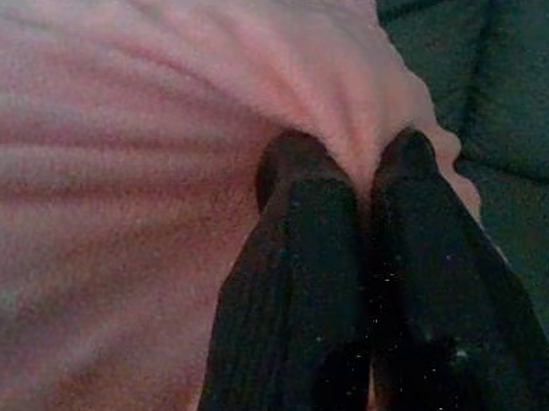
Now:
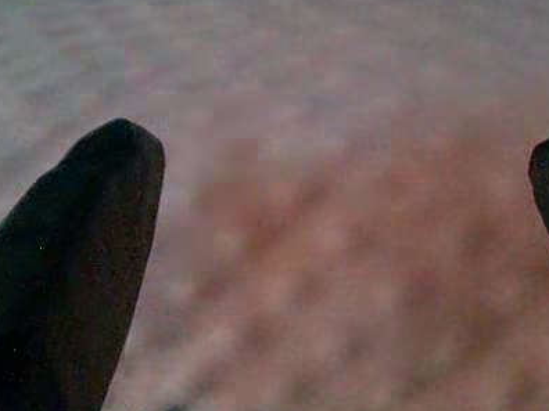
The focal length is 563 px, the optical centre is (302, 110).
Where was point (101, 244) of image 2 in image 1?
on the gripper
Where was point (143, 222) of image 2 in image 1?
on the gripper
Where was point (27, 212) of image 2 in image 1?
on the gripper
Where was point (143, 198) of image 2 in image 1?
on the gripper
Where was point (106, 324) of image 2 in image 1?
on the gripper
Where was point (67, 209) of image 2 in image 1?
on the gripper
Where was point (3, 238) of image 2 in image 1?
on the gripper
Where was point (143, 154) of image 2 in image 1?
on the gripper
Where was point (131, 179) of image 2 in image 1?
on the gripper
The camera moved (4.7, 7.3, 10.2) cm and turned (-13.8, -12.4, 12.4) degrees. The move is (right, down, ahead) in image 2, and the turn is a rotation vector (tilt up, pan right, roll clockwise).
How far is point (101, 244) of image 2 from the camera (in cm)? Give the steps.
Same point in image 1: it moves with the camera, so can't triangulate
Estimated depth ≈ 7.4 cm
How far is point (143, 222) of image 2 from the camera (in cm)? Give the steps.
Same point in image 1: it moves with the camera, so can't triangulate
Estimated depth ≈ 9.5 cm
